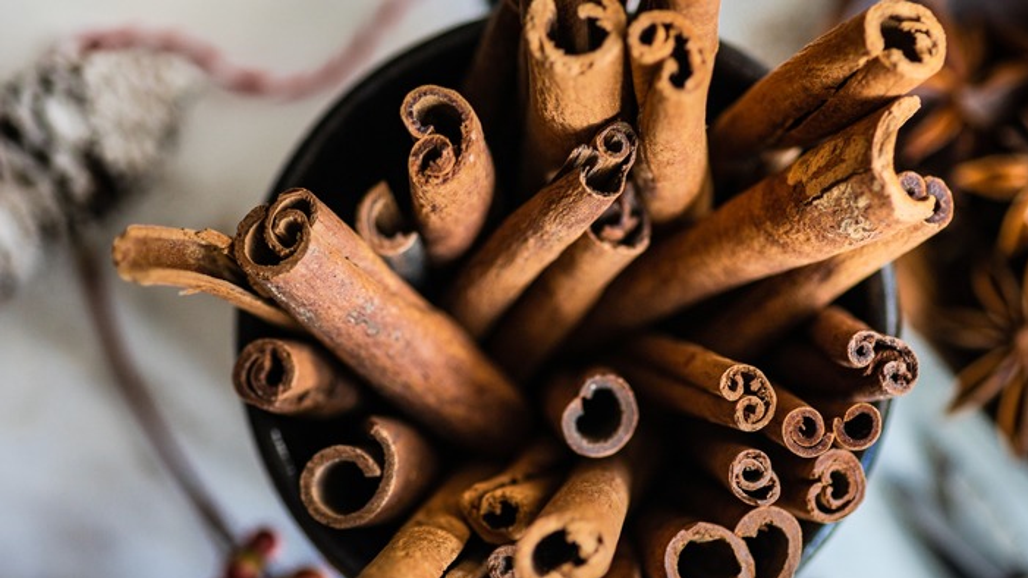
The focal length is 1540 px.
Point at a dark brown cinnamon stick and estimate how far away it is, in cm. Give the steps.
Position in the image: (379, 322)
Edge pixels: (250, 213), (516, 442)
Size in pixels = sqrt((516 - 250)**2 + (442 - 213)**2) = 351 px
Real size ~ 4.6 cm
Depth = focal length * real size / size in pixels = 1540 * 4.6 / 351 = 20.2 cm
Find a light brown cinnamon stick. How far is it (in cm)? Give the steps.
Position in the image: (772, 226)
Edge pixels: (578, 332), (915, 109)
Size in pixels = sqrt((915 - 578)**2 + (332 - 109)**2) = 404 px
Real size ~ 5.2 cm
Depth = focal length * real size / size in pixels = 1540 * 5.2 / 404 = 19.8 cm
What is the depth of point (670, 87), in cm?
18.2
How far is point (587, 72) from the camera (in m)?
0.184
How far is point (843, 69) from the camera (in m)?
0.192
